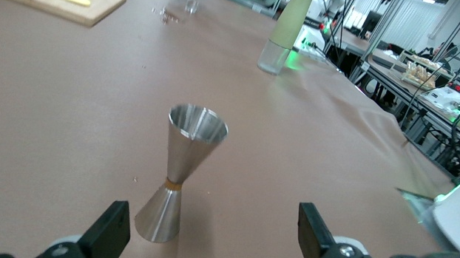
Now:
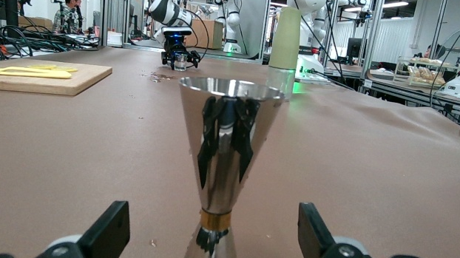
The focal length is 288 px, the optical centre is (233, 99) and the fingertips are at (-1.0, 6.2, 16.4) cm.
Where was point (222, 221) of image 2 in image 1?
[176, 187]
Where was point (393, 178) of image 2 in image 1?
[317, 172]
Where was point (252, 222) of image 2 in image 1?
[201, 181]
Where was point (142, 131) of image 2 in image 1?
[142, 82]
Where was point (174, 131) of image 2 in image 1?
[167, 87]
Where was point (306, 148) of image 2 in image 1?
[266, 129]
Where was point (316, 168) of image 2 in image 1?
[264, 149]
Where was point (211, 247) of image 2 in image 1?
[167, 196]
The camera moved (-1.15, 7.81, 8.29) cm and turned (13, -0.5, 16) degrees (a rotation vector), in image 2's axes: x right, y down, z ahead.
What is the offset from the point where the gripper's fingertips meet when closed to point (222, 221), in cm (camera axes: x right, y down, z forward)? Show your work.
Same point in image 1: (176, 187)
Lens distortion: small
Corrected for the turn = (176, 187) rotated by (-13, 0.5, -16) degrees = (212, 278)
Shift in y = 278 − 221 = 57 px
Pixels from centre = 278 − 99 = 179 px
Depth = (focal length × move down − pixels from centre × move ahead) ÷ shift = (288 × 7.81 − 179 × 8.29) ÷ 57 = (2249.28 − 1483.91) ÷ 57 = 765.37 ÷ 57 = 13.4 cm
Right of the camera = (x − centre x) × depth ÷ focal length = (222 − 233) × 13.4 ÷ 288 = -0.5 cm
Down from the camera = (y − centre y) × depth ÷ focal length = (221 − 99) × 13.4 ÷ 288 = 5.7 cm
From the fingertips = (right, down, depth) − fingertips = (-0.5, 5.7, 13.4) − (-1.0, 6.2, 16.4) = (0.5, -0.5, -3.0) cm
Between the fingers? maybe
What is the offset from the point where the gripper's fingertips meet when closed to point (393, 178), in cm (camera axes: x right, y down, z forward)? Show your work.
Same point in image 1: (317, 172)
Lens distortion: small
Corrected for the turn = (317, 172) rotated by (-13, 0.5, -16) degrees = (354, 217)
Shift in x = 354 − 393 = -39 px
Pixels from centre = 354 − 233 = 121 px
Depth = (focal length × move right − pixels from centre × move ahead) ÷ shift = (288 × (-1.15) − 121 × 8.29) ÷ (-39) = (-331.2 − 1003.09) ÷ (-39) = -1334.29 ÷ (-39) = 34.2 cm
Right of the camera ≈ 19.3 cm
Down from the camera ≈ 9.5 cm
From the fingertips = (right, down, depth) − fingertips = (19.3, 9.5, 34.2) − (-1.0, 6.2, 16.4) = (20.3, 3.3, 17.8) cm
Between the fingers? no
